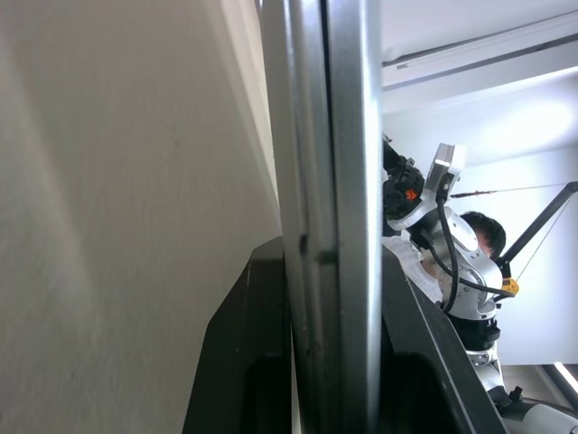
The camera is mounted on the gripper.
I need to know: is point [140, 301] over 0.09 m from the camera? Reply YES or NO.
YES
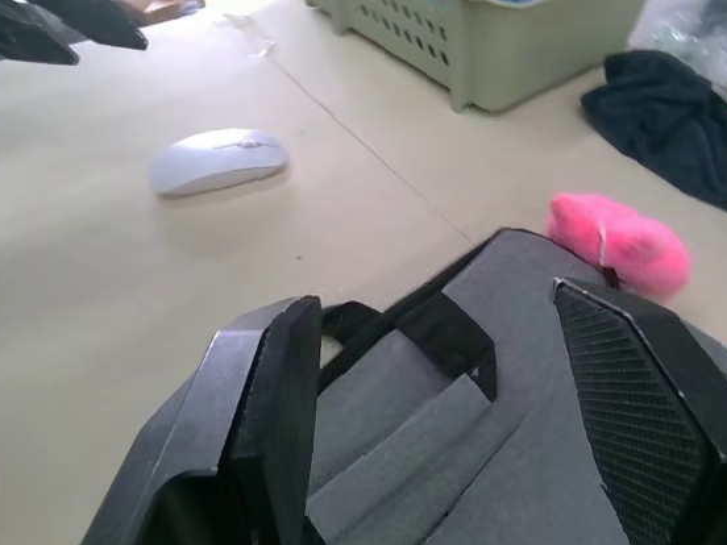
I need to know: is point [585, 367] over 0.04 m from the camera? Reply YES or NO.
YES
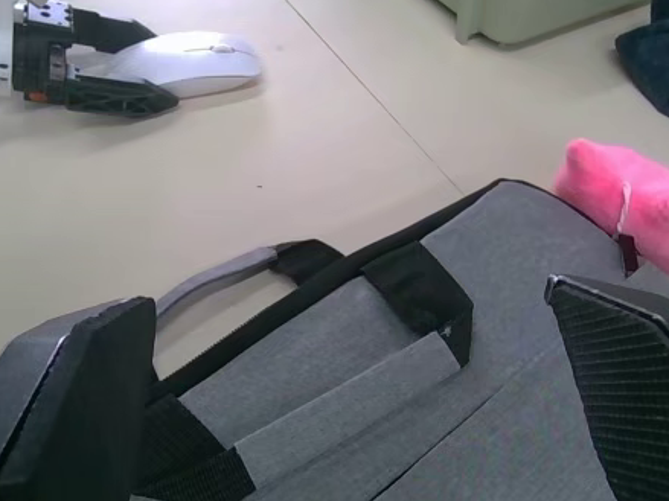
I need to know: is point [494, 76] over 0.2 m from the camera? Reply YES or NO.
YES
